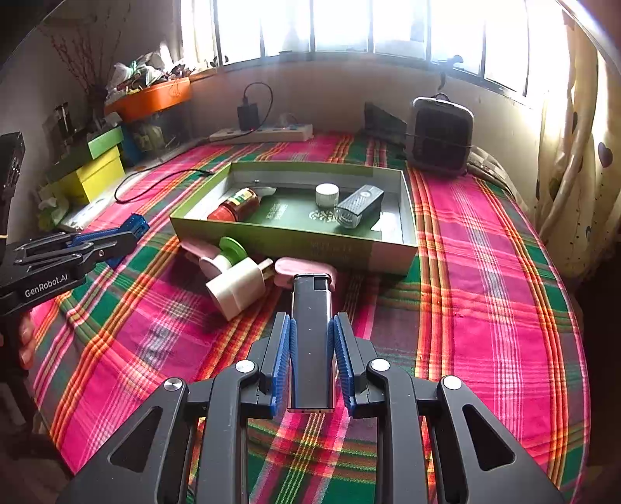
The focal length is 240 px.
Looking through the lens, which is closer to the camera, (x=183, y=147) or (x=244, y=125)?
(x=244, y=125)

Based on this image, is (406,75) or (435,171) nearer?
(435,171)

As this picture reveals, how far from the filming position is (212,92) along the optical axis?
20.85 inches

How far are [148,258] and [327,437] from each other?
25.0 centimetres

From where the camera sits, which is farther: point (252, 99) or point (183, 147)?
point (183, 147)

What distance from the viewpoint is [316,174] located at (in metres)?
0.301

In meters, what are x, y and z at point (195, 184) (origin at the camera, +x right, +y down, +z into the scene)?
(-0.190, -0.127, 0.353)

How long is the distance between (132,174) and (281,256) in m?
0.517

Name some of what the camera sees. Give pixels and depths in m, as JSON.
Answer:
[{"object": "red-capped jar", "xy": [236, 205], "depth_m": 0.235}, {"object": "green shallow box", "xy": [295, 244], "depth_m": 0.202}, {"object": "green-and-white spool", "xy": [228, 252], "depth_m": 0.194}, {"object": "black lighter", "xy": [312, 340], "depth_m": 0.111}, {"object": "white cap", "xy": [327, 193], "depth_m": 0.262}, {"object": "dark heater-like box", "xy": [443, 135], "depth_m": 0.308}]

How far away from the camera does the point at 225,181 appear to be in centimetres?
31.0

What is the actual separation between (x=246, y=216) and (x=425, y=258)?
189mm

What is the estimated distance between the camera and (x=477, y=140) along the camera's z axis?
0.420 meters

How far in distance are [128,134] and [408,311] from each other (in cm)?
77.6

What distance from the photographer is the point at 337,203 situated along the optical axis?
0.902 ft

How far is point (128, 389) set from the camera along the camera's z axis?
4.88 inches

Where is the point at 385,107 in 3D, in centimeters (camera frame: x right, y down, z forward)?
(18.1, -36.2, 45.9)

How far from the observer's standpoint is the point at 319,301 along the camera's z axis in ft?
0.413

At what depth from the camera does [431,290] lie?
0.184 meters
